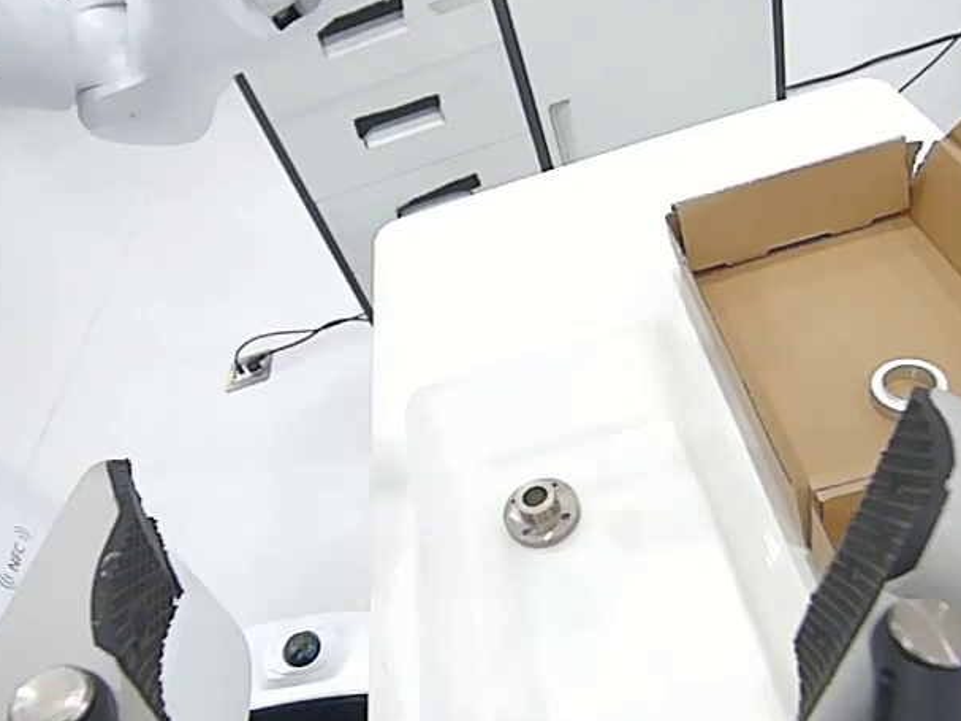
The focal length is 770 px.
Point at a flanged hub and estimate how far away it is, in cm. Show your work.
Position in the image: (542, 517)
Edges: (506, 531), (577, 496)
Size in pixels = √((577 - 506)² + (531 - 496)²) = 79 px
Real size ≈ 5.6 cm
Distance from the camera = focal length · real size / size in pixels = 770 · 5.6 / 79 = 54.6 cm
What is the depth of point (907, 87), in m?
1.979
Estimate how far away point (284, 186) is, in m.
2.536
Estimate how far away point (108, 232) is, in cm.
271.4
